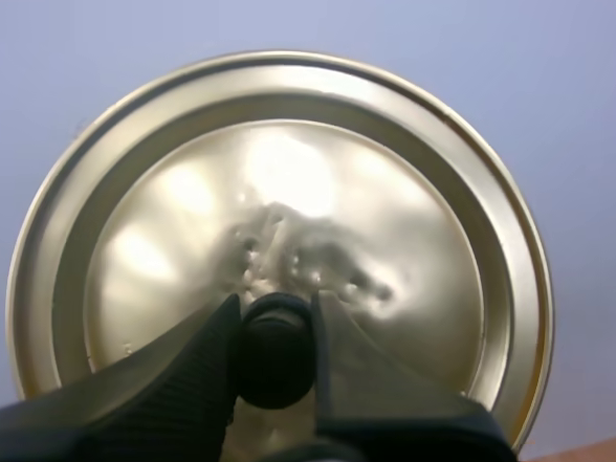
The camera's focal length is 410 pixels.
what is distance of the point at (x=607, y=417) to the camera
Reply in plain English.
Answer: Roughly 48.8 cm.
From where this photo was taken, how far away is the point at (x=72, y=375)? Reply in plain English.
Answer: That's 14.6 cm.
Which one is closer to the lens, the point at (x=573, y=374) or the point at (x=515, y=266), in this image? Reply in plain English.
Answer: The closer one is the point at (x=515, y=266).
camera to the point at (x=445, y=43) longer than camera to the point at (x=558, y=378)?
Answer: No
